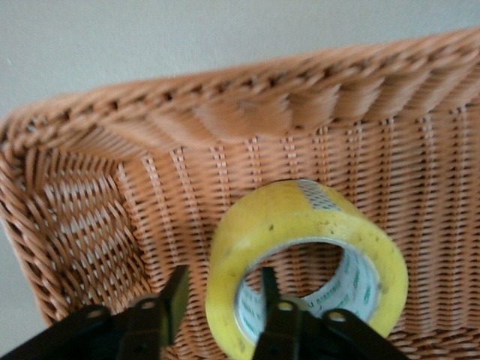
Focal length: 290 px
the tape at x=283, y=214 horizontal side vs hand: Right
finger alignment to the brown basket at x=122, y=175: 6.9 cm left, then 6.4 cm up
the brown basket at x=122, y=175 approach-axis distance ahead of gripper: 3.4 cm
